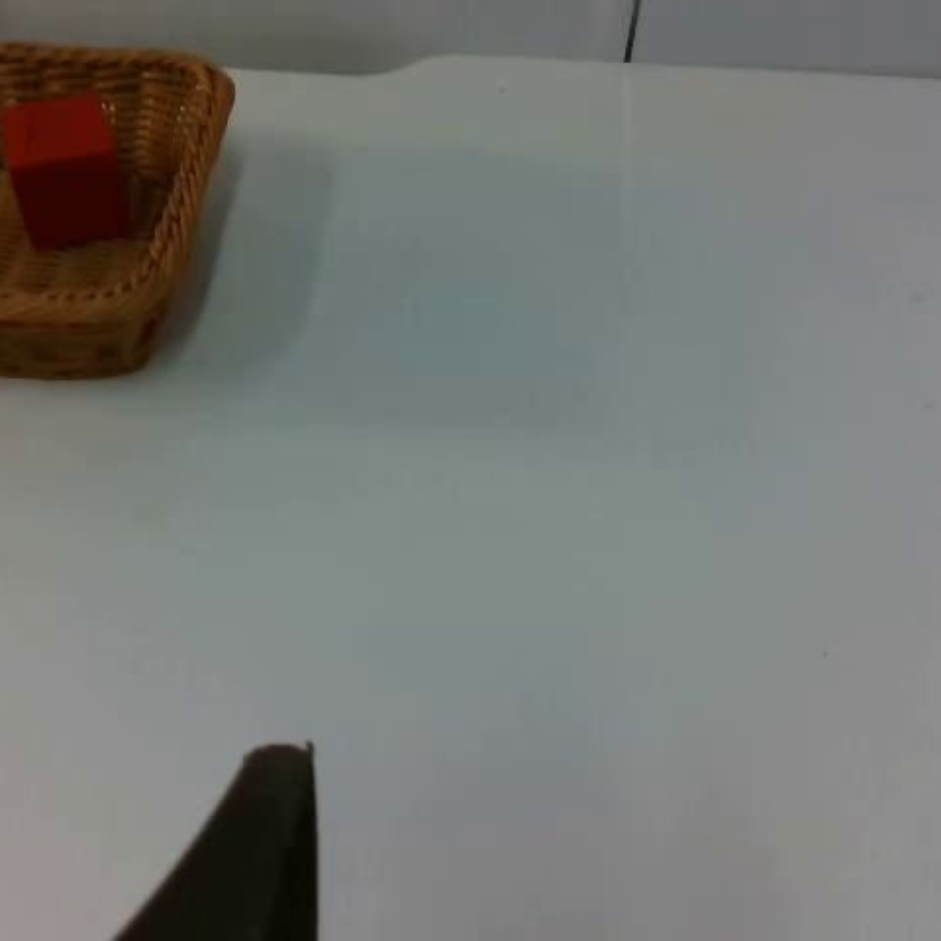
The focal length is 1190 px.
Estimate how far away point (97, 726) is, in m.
0.432
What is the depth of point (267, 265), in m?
0.597
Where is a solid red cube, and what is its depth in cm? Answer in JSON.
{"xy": [57, 142], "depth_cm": 55.6}
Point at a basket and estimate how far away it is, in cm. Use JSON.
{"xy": [83, 314], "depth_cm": 48.3}
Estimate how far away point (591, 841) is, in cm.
40.2
